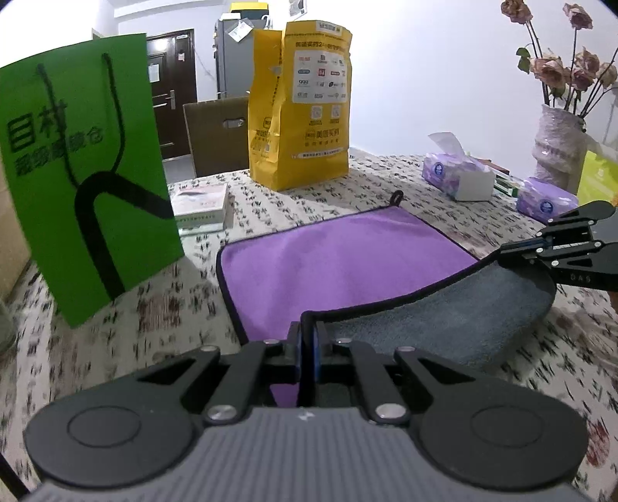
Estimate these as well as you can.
Could you tell me how far apart the patterned tablecloth near (116, 321) and the towel near (340, 255) really are in mm? Return JSON. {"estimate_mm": 250}
What is the depth value of the yellow bag near (305, 108) in mm? Return JSON. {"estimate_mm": 433}
Let me know the depth of the patterned tablecloth near (116, 321). Measure in mm. Return JSON. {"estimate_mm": 235}
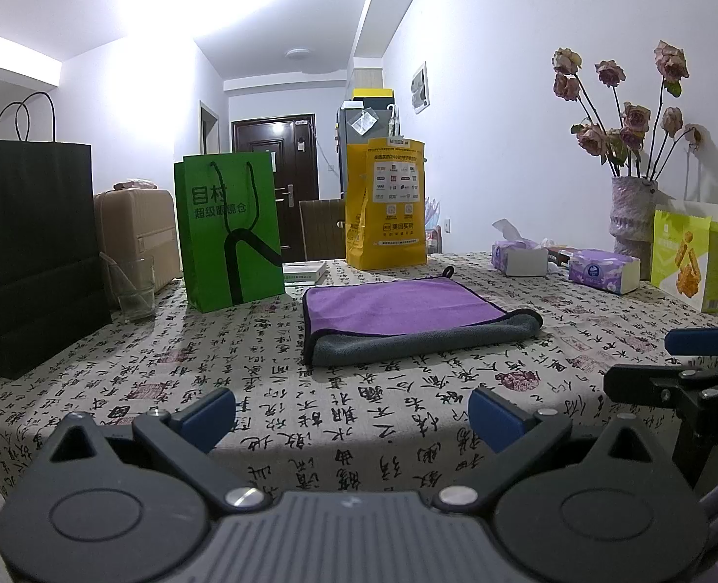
Could you tell me how far apart pixel (457, 526) and the yellow bag near (386, 204) really are in mm? Return JSON. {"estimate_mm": 803}
What is the depth value of the green bag near (229, 230) in mm? Return JSON. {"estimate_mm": 598}
Let me know the depth of pixel (413, 76). Measure in mm. Return JSON. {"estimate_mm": 2565}
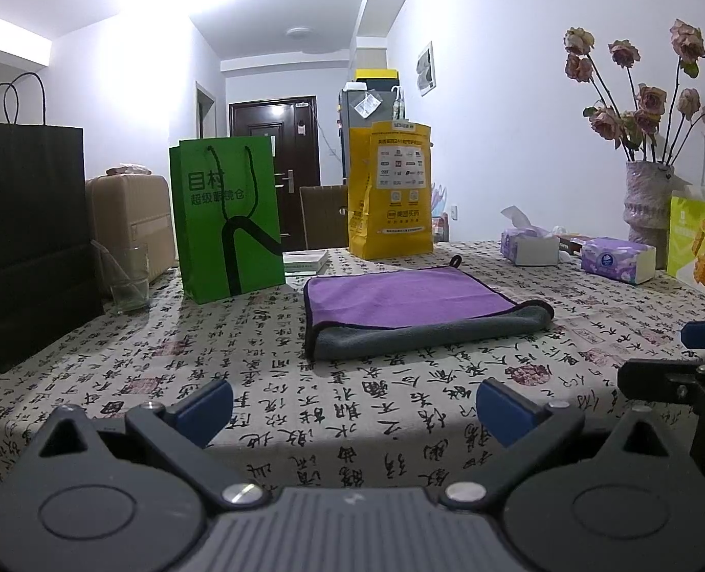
Could you tell me how far apart pixel (182, 118) and pixel (77, 381) really are in mm? Return JSON. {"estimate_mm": 3307}
What is the depth value of the cloth-covered worktop near (358, 408) in mm? Return JSON. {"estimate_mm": 298}
Let me know the depth of the suitcase near (128, 219). Measure in mm. Return JSON. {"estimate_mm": 601}
